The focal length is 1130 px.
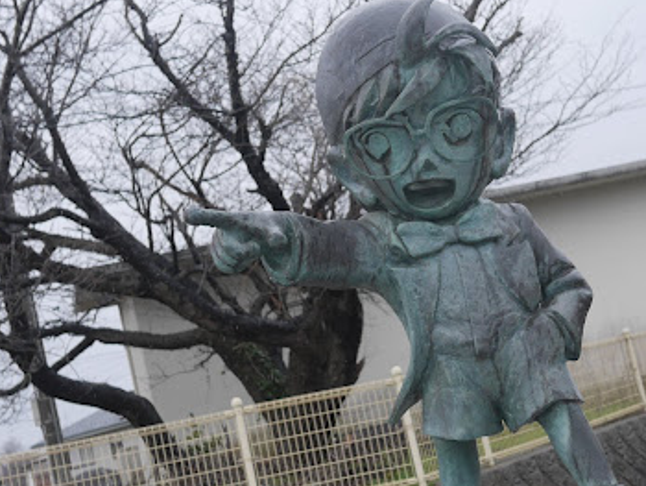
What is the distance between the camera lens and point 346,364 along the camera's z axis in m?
13.2

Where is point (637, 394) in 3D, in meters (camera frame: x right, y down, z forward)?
(3.78, 1.82, 13.41)

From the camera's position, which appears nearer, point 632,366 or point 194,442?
point 194,442

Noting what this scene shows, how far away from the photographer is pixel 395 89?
4041mm

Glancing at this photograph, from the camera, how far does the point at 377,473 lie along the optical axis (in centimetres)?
920

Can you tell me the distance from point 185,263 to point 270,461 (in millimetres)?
5715

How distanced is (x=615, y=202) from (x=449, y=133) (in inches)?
607

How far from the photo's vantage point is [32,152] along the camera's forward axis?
35.7ft

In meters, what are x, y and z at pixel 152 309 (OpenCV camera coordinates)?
(-2.51, 0.98, 16.65)

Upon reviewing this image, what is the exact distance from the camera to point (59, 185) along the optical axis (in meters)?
11.0

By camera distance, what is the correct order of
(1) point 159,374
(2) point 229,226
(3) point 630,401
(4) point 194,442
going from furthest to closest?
(1) point 159,374
(3) point 630,401
(4) point 194,442
(2) point 229,226

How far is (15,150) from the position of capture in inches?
431

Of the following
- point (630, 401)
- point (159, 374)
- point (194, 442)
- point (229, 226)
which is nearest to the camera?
point (229, 226)

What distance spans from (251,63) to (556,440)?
352 inches

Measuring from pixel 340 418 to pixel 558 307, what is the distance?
18.9ft

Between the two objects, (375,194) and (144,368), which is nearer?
(375,194)

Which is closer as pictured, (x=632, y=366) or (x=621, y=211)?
(x=632, y=366)

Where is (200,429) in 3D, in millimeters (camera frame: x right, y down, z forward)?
(-996, 1514, 9169)

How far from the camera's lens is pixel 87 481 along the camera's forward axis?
8.92 metres

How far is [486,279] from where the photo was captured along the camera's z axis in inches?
159

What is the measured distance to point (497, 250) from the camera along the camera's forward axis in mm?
4093

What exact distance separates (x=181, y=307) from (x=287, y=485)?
3.41 m

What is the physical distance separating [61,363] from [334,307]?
10.2ft
